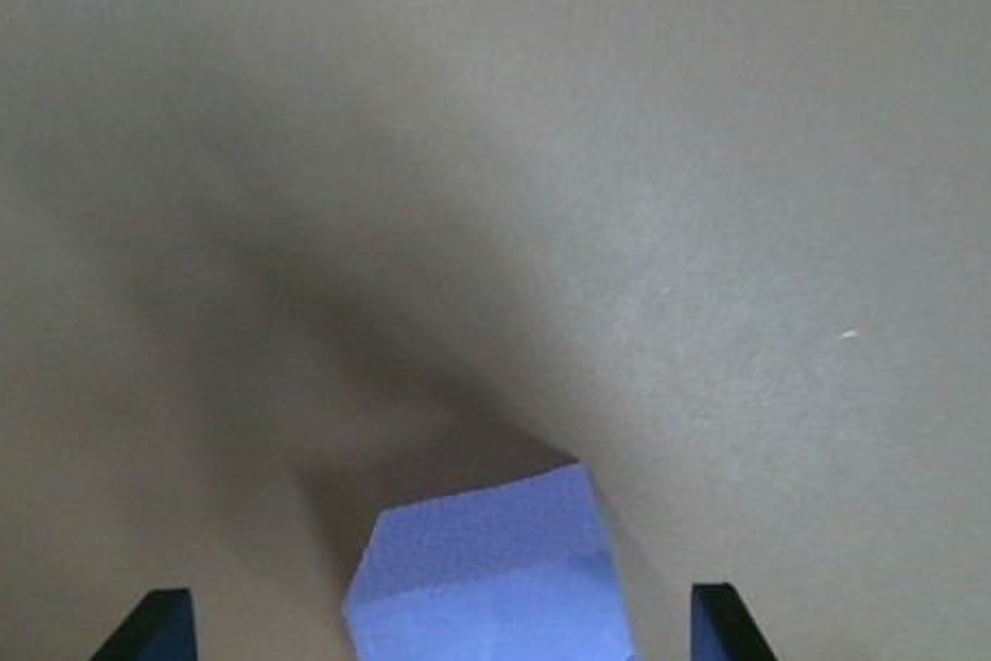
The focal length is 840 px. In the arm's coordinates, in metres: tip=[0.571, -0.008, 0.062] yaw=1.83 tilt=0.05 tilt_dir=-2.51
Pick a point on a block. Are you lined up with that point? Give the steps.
Block: pixel (483, 603)
Where the gripper would land: (451, 559)
Offset right in the picture ≈ 0.008 m
Offset up in the picture ≈ -0.006 m
Picture right, in the arm's axes = (cos(yaw), sin(yaw)) = (cos(1.83), sin(1.83)) = (-0.256, 0.967)
Picture up, in the arm's axes = (-sin(yaw), cos(yaw)) = (-0.967, -0.256)
Move = offset right · picture right + offset up · picture up = 0.008 · (-0.256, 0.967) + (-0.006) · (-0.967, -0.256) = (0.004, 0.009) m
Target = tip + move = (0.571, -0.008) + (0.004, 0.009) = (0.575, 0.001) m
Distance to move = √(0.004² + 0.009²) = 0.010 m
Lined up (within 0.02 m)? 0.010 < 0.02, so yes
